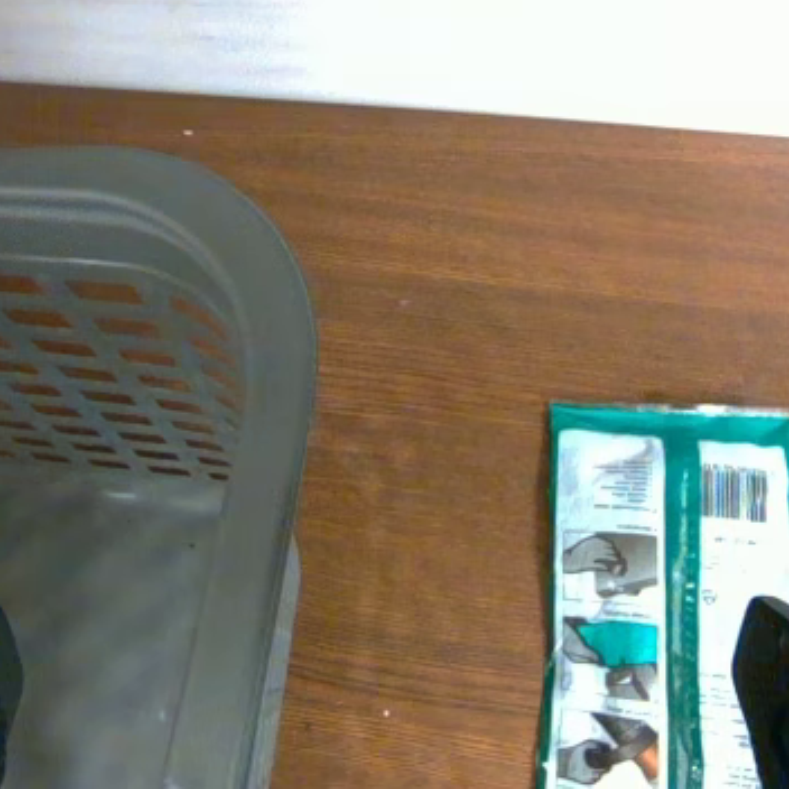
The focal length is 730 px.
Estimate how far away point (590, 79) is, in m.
0.52
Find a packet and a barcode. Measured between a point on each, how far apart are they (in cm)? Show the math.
Packet: pixel (675, 476), depth ≈ 42.4 cm
Barcode: pixel (734, 485), depth ≈ 41.8 cm
Offset in the image plane ≈ 3.2 cm
Depth offset = 42.4 - 41.8 = 0.6 cm
Distance = √(offset in the image plane² + depth offset²) = √(3.2² + 0.6²) = 3.3 cm
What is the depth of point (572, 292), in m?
0.50
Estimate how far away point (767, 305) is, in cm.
48.4
